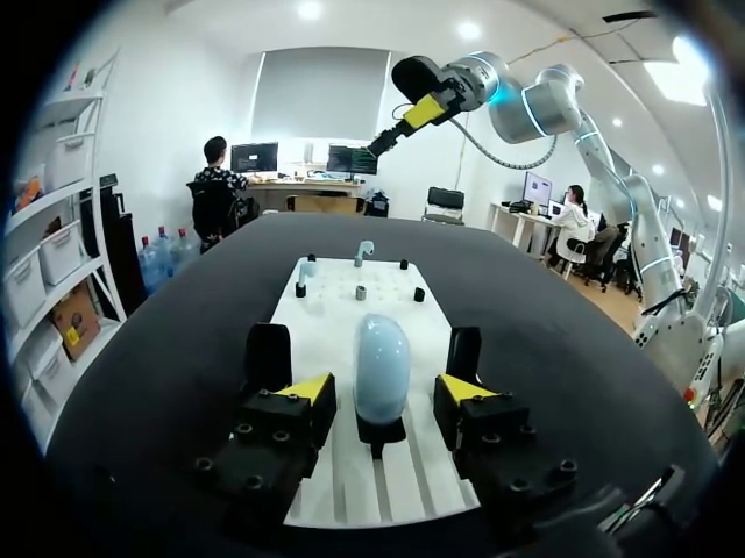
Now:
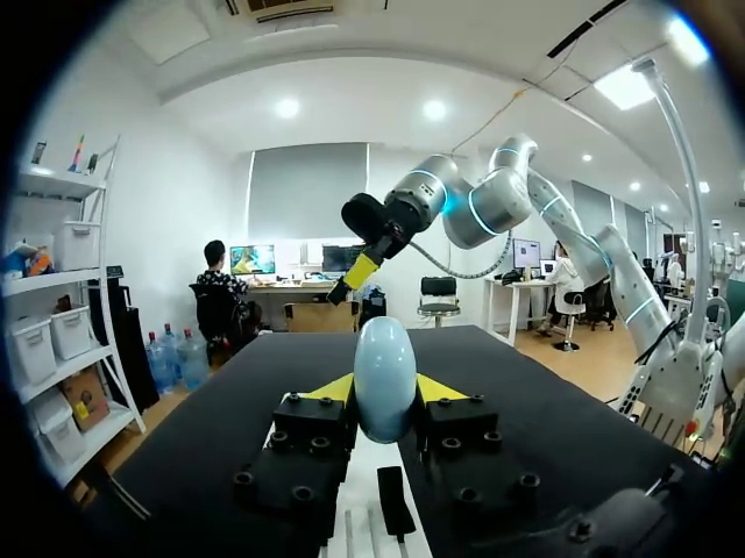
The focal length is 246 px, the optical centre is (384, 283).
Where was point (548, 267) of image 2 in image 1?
[556, 210]
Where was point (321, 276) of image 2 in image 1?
[325, 174]
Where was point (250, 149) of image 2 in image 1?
[261, 50]
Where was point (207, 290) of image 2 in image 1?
[205, 187]
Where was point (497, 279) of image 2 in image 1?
[504, 206]
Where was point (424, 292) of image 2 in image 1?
[430, 202]
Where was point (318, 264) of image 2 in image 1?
[322, 163]
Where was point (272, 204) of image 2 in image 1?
[280, 102]
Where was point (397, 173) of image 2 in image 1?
hidden
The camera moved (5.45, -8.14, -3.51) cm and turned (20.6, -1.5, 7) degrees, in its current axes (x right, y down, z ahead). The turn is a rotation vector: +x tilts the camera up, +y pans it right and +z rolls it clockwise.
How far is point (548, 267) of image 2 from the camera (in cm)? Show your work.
Same point in image 1: (556, 210)
Lens distortion: too large to triangulate
Depth ≈ 263.1 cm
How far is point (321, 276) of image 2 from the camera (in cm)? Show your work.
Same point in image 1: (325, 174)
Lens distortion: too large to triangulate
Depth ≈ 262.4 cm
